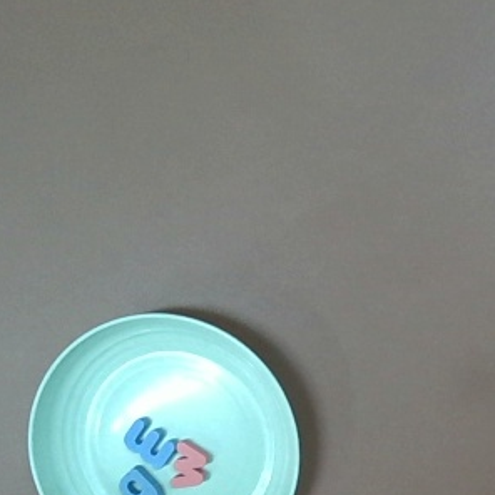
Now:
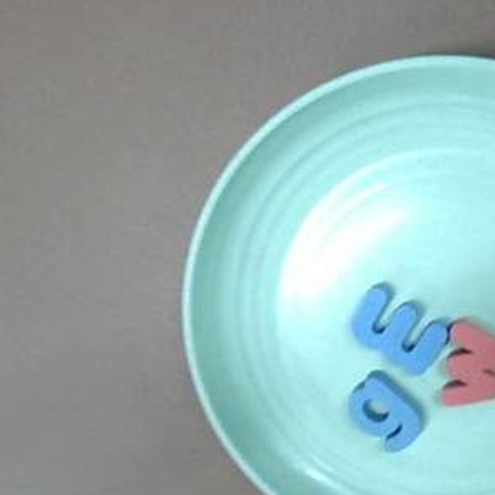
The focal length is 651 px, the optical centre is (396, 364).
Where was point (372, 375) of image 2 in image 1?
[135, 468]
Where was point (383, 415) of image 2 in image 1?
[139, 491]
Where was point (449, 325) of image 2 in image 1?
[177, 442]
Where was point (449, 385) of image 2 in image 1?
[176, 476]
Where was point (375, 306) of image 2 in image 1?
[138, 429]
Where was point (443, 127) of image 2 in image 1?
[176, 343]
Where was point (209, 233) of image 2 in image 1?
[50, 384]
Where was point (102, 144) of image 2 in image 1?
[1, 331]
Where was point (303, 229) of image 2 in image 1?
[103, 386]
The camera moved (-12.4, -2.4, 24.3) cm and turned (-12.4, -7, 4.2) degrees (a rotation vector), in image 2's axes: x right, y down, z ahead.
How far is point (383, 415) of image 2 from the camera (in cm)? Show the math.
In image 1: (139, 491)
Lens distortion: small
With the camera's turn undone = (139, 491) rotated by (12.4, 7, -4.2) degrees = (236, 361)
Disparity in x = 236 − 383 = -147 px
Pixels from centre = 236 − 396 = -160 px
Depth = (focal length × move right − pixels from centre × move ahead) ÷ disparity = (651 × (-12.4) − (-160) × 24.3) ÷ (-147) = (-8072.4 − (-3888)) ÷ (-147) = -4184.4 ÷ (-147) = 28.5 cm
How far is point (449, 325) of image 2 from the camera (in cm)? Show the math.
In image 1: (177, 442)
Lens distortion: small
With the camera's turn undone = (177, 442) rotated by (12.4, 7, -4.2) degrees = (264, 313)
Disparity in x = 264 − 449 = -185 px
Pixels from centre = 264 − 396 = -132 px
Depth = (focal length × move right − pixels from centre × move ahead) ÷ disparity = (651 × (-12.4) − (-132) × 24.3) ÷ (-185) = (-8072.4 − (-3207.6)) ÷ (-185) = -4864.8 ÷ (-185) = 26.3 cm
